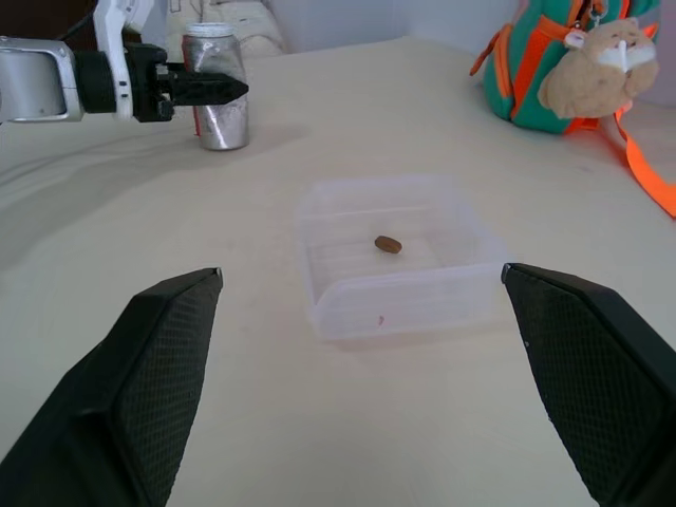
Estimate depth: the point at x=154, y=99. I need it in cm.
Roughly 35.2 centimetres

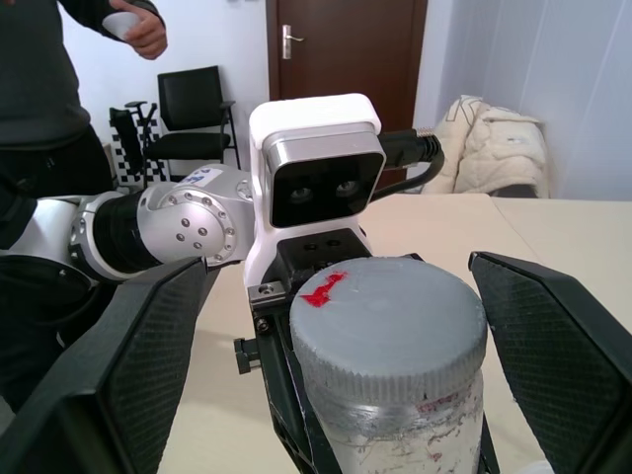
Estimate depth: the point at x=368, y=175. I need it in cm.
Roughly 13.9 centimetres

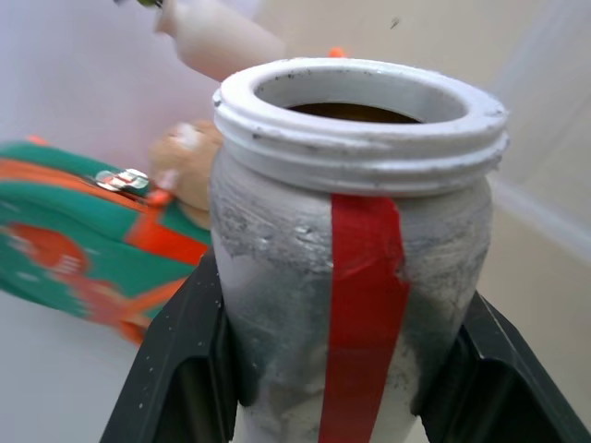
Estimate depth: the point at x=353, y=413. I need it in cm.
Roughly 6.4 centimetres

